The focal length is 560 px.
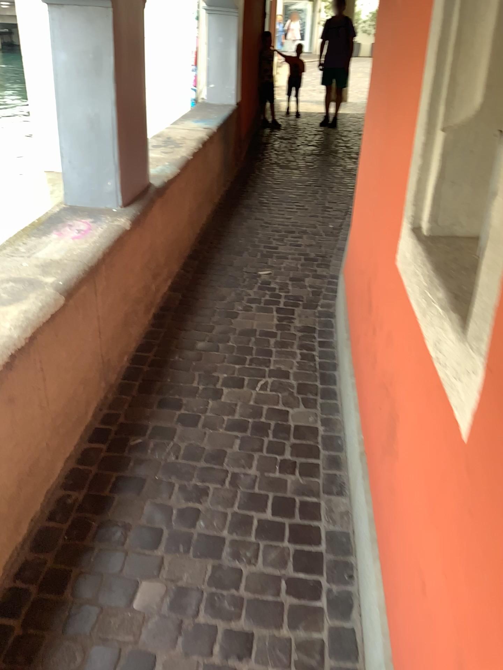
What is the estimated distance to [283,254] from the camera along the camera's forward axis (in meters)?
3.85

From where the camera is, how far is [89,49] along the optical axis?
2307 mm

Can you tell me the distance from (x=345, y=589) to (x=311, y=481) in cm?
43

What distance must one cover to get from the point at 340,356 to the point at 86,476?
4.23 ft

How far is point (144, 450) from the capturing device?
2076mm

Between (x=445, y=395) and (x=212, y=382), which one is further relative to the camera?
(x=212, y=382)

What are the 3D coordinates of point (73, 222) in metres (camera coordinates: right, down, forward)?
(-0.77, -0.46, 2.43)

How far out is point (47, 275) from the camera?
196 centimetres

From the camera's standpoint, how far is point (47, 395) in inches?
69.6

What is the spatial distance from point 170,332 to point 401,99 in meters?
1.58

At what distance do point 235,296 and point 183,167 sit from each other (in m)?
0.92

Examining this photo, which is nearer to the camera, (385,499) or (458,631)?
(458,631)

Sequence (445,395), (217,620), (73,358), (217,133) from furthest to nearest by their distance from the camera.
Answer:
(217,133) → (73,358) → (217,620) → (445,395)

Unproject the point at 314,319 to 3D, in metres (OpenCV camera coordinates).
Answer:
(0.34, -0.04, 2.99)

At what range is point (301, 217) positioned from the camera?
459 cm

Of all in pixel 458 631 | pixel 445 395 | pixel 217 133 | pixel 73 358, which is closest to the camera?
pixel 458 631

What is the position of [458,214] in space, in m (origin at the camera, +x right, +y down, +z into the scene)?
(0.51, -0.28, 1.37)

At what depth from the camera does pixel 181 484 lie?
76.3 inches

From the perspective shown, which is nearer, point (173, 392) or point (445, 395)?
point (445, 395)

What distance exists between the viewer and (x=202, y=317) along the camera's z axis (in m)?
2.99

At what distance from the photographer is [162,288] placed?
122 inches

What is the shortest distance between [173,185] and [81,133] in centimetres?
81

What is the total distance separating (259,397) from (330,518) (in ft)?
2.22
